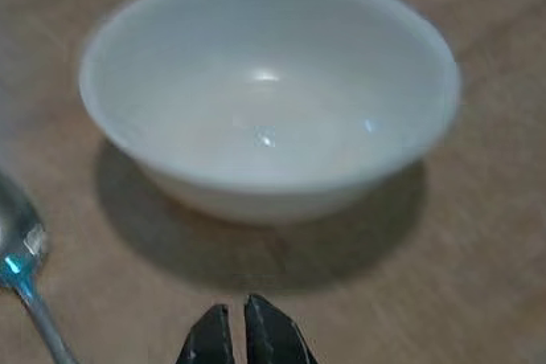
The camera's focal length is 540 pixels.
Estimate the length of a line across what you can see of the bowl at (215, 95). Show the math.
Real size ≈ 13.7 cm
Edge pixels: (81, 95), (458, 95)
Apparent size = 458 - 81 = 377 px
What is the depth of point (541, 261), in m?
0.197
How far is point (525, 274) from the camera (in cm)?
19.4
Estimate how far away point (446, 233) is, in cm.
20.5
